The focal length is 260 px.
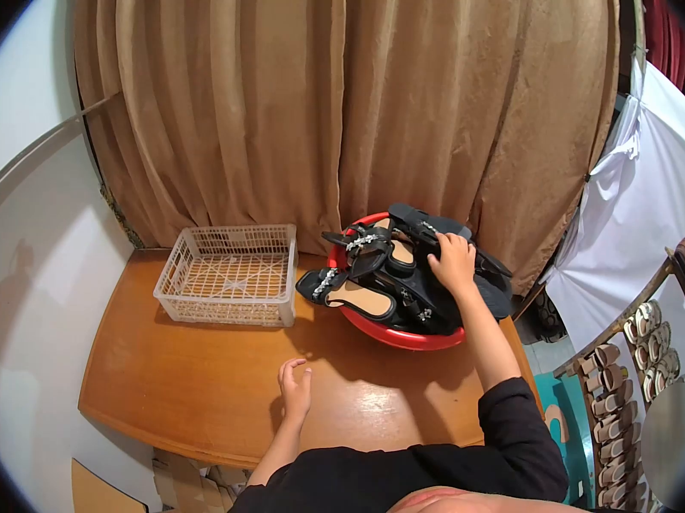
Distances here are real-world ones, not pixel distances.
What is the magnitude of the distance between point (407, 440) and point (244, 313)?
1.877ft

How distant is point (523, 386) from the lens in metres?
0.293

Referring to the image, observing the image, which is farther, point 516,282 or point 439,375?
point 516,282

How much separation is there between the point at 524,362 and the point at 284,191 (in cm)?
95.0

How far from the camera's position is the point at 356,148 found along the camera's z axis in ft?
2.183

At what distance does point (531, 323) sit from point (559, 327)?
28.6 cm

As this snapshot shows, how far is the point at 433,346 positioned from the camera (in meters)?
0.540

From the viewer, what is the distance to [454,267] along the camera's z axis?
1.497 feet

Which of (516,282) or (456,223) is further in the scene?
(516,282)

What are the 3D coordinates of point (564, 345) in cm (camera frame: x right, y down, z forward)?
(173.7, 71.2, 142.5)

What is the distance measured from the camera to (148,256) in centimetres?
97.9

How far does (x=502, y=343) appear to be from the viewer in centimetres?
36.3

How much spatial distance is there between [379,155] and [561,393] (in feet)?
3.833

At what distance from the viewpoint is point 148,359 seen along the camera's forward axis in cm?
62.3

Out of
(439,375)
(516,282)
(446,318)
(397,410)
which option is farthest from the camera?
(516,282)

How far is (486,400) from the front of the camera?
323mm

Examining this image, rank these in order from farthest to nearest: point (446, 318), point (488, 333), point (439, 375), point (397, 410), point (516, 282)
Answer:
point (516, 282) → point (439, 375) → point (397, 410) → point (446, 318) → point (488, 333)

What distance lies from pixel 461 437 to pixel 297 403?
1.446 ft

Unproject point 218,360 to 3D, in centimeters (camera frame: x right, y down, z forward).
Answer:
(-36.0, 30.0, 65.8)

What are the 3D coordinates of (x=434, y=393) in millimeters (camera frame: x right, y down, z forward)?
(252, 379, 626)

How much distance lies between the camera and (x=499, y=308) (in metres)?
0.507

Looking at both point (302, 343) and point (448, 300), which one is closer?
point (448, 300)

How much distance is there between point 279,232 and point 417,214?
460mm
